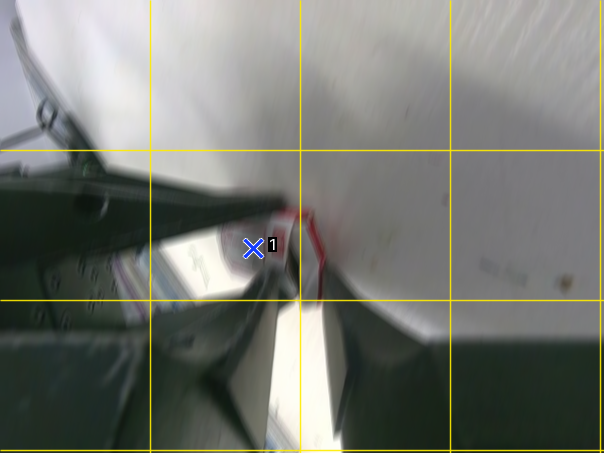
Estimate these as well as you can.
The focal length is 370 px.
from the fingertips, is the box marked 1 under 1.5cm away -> no
